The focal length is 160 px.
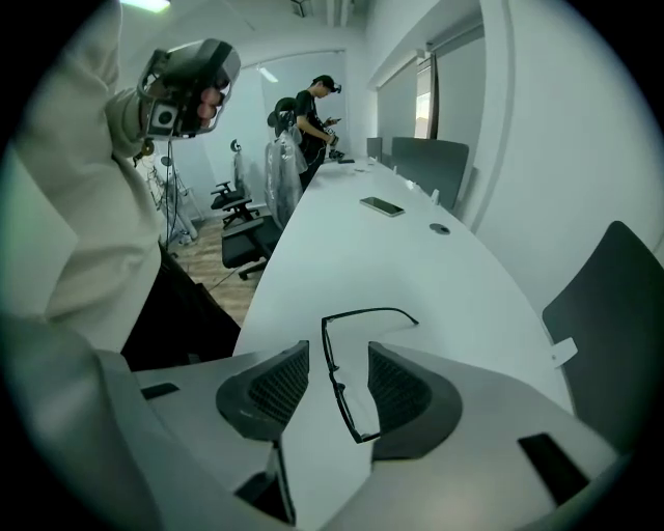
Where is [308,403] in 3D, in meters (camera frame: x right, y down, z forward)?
(-0.033, 0.172, 0.154)

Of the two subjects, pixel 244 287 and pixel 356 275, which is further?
pixel 244 287

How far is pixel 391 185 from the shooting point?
75.3cm

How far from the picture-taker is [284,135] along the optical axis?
0.68 metres

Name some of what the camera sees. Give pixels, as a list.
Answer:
- glasses (332, 369)
- person (307, 108)

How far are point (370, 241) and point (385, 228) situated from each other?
0.263 ft

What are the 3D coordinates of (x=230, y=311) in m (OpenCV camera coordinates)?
(-0.776, 0.347, 1.014)

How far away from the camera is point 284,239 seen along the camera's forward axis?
0.42 meters

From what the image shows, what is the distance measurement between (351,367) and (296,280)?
18.8 centimetres

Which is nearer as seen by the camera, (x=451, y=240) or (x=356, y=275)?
(x=356, y=275)

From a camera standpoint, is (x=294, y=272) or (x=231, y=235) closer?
(x=294, y=272)

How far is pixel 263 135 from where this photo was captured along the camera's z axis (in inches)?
62.65

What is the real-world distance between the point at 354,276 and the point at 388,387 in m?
0.23

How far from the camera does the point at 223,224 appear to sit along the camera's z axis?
202.5 centimetres

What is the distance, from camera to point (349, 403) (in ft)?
0.50

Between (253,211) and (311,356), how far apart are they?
2.44m

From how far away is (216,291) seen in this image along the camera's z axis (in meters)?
1.14

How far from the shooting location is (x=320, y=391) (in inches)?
6.52
